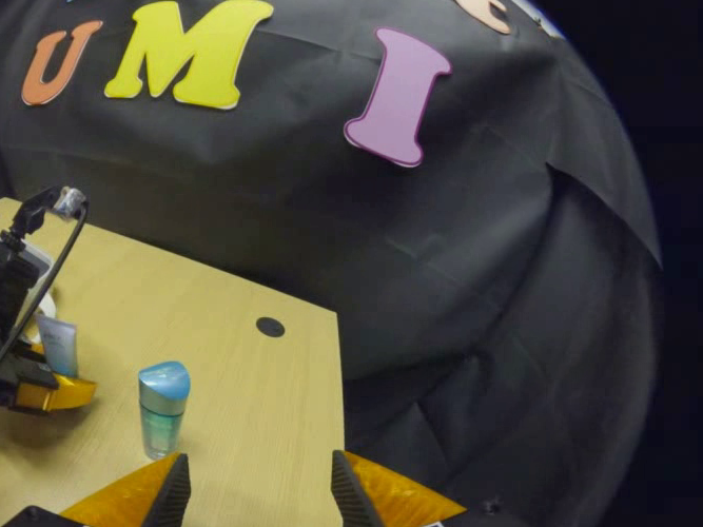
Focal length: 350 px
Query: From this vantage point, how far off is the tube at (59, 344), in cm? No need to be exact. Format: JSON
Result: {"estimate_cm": 22}
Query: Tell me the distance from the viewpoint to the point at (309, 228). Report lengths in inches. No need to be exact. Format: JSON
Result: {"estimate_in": 29}
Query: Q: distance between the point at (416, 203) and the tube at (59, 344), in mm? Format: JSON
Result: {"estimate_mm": 674}
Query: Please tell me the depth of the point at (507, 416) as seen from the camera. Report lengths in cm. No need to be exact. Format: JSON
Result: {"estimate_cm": 72}
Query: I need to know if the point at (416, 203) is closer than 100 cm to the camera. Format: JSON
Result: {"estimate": true}
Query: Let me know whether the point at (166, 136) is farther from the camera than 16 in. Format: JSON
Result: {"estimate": true}
